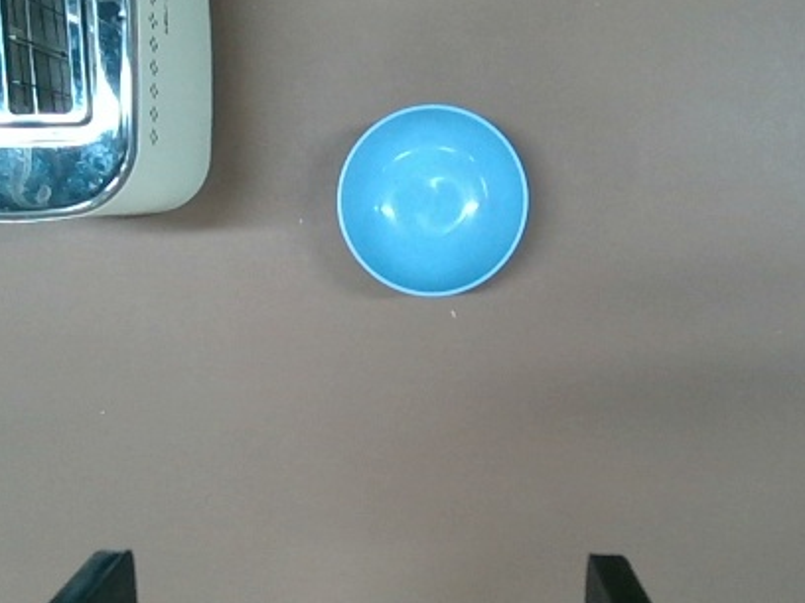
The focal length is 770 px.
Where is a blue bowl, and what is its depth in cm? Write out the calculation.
Position in the image: (431, 190)
Endpoints: (338, 200), (527, 200)
Size in pixels = 527 − 338 = 189 px
Actual size ≈ 13.7 cm
Distance from the camera = focal length × actual size / size in pixels = 770 × 13.7 / 189 = 55.8 cm
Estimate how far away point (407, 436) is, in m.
0.624
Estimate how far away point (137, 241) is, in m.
0.607
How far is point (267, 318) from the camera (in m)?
0.613
